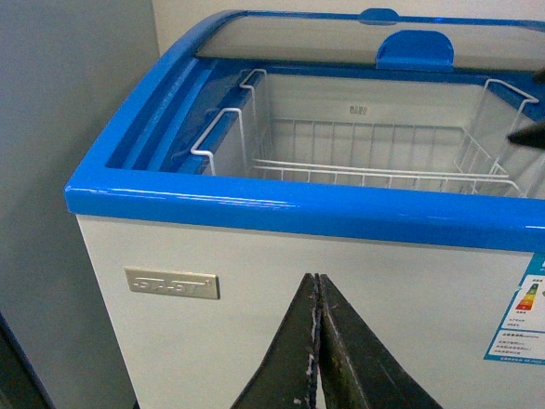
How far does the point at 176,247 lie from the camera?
0.861ft

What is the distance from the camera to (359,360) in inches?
2.65

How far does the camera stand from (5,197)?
38.8 centimetres

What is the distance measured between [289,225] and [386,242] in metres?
0.064

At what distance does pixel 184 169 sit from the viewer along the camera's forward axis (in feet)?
1.091

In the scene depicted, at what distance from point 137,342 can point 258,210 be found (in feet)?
0.595

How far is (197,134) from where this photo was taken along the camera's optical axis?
0.382m

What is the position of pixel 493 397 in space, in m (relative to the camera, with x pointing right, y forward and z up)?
(0.188, 0.307, -0.164)

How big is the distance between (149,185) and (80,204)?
0.050m

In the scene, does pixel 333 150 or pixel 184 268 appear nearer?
pixel 184 268

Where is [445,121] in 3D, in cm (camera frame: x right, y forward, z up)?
(33.0, 70.2, 15.9)

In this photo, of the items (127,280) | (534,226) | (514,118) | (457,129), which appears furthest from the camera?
(457,129)

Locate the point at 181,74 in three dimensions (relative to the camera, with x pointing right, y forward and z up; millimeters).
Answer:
(-92, 381, 132)

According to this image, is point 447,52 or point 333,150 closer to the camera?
point 447,52

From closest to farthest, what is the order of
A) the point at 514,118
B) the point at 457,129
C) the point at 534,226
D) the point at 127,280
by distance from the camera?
the point at 534,226
the point at 127,280
the point at 514,118
the point at 457,129

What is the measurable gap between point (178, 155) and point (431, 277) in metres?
0.229

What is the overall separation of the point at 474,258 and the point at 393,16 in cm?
55.1

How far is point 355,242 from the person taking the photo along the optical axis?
0.241 m

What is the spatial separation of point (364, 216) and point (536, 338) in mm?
173

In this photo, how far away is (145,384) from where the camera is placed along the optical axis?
35.0 cm

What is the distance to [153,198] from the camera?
9.46 inches

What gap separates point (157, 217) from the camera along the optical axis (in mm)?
248

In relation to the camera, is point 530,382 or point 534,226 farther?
point 530,382
